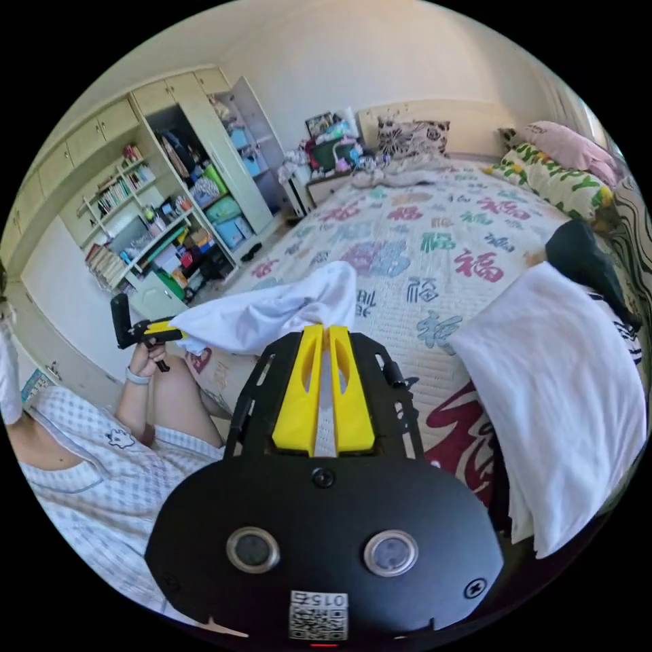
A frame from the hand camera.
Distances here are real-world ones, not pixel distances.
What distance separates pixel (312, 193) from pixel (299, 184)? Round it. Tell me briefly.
Just about 19 centimeters.
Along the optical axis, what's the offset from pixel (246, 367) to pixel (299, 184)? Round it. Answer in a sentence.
Pixel (299, 184) is farther by 127 centimeters.
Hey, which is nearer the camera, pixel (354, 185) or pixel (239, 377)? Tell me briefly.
Pixel (239, 377), it seems.
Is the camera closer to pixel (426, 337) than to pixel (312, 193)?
yes
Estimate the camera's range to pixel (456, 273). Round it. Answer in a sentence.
It's roughly 34 centimeters from the lens.
